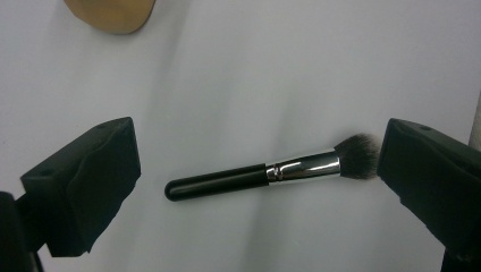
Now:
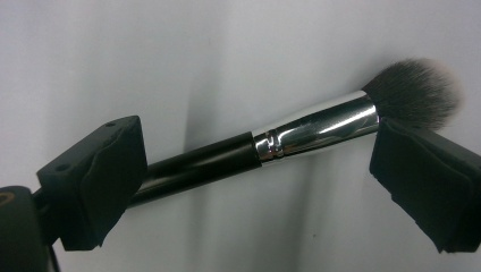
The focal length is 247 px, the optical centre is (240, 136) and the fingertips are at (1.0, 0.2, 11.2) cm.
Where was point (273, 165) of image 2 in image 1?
[277, 188]
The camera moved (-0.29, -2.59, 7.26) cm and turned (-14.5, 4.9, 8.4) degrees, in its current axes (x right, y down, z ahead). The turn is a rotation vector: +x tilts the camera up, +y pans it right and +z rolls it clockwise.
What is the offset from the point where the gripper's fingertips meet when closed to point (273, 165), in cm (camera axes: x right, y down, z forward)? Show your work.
Match in image 1: (277, 188)
Lens distortion: small
Corrected for the turn = (277, 188) rotated by (14.5, -4.9, -8.4) degrees = (258, 120)
Shift in y = 120 - 165 = -45 px
Pixels from centre = 120 - 136 = -16 px
Depth = (focal length × move down - pixels from centre × move ahead) / shift = (247 × (-2.59) - (-16) × 7.26) / (-45) = (-639.73 - (-116.16)) / (-45) = -523.57 / (-45) = 11.6 cm
Right of the camera = (x - centre x) × depth / focal length = (273 - 240) × 11.6 / 247 = 1.5 cm
Down from the camera = (y - centre y) × depth / focal length = (165 - 136) × 11.6 / 247 = 1.4 cm
From the fingertips = (right, down, depth) - fingertips = (1.5, 1.4, 11.6) - (1.0, 0.2, 11.2) = (0.5, 1.2, 0.4) cm
Would the fingertips close on that exact spot? maybe
